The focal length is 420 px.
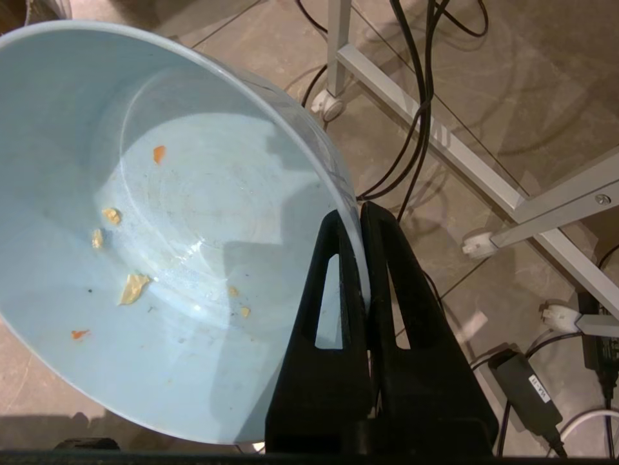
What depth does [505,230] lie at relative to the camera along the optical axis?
555 mm

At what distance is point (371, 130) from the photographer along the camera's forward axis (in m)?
0.693

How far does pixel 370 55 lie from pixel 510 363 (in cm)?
54.7

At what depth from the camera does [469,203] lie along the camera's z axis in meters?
0.661

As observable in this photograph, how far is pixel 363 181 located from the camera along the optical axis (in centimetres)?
67.9

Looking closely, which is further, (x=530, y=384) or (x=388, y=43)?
(x=388, y=43)

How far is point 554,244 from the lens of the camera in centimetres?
50.4

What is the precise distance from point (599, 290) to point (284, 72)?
1.903 ft

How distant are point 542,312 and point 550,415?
0.146 metres

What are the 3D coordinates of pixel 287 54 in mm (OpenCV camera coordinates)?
(-39, -310, 725)

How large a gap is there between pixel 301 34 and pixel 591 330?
2.161 feet

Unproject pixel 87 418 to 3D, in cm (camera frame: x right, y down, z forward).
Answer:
(-33.2, 27.8, 62.5)

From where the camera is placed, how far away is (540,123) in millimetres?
682

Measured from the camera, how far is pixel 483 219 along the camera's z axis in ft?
2.149

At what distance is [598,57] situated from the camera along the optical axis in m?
0.701

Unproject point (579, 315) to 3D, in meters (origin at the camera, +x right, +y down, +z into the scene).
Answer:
(0.400, 0.123, 0.594)

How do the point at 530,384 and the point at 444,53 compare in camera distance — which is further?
the point at 444,53

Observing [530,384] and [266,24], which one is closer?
[530,384]

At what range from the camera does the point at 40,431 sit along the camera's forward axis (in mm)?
629

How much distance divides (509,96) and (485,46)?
100 millimetres
